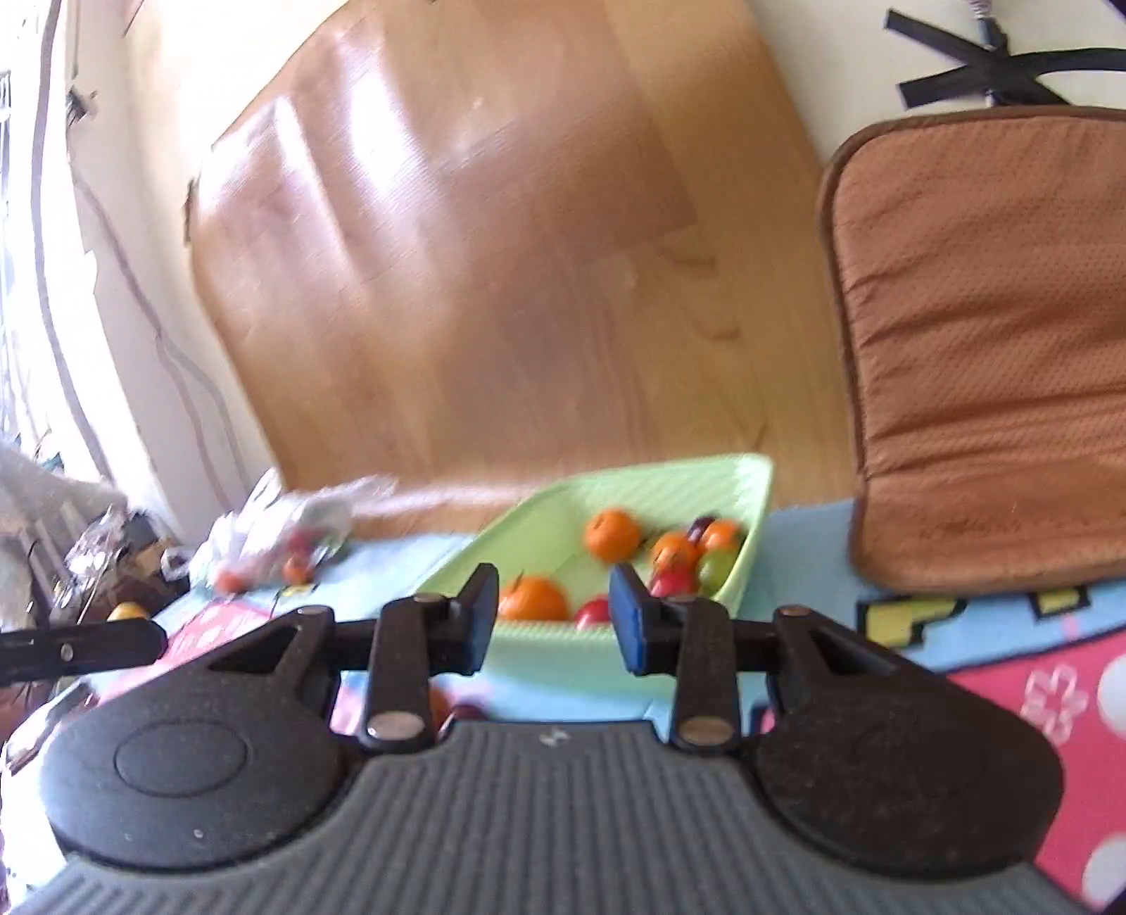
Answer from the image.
Taking the brown cushion at (x=975, y=233) as reference, does the small orange at (x=611, y=538) lie to the right or left of it in the picture? Answer: left
Do you think the small orange at (x=611, y=538) is narrow enough for the gripper fingers if they open to 3.3 inches? Answer: yes
In the image, going from the small orange at (x=611, y=538) to the brown cushion at (x=975, y=233), is the direction up or down? Answer: up
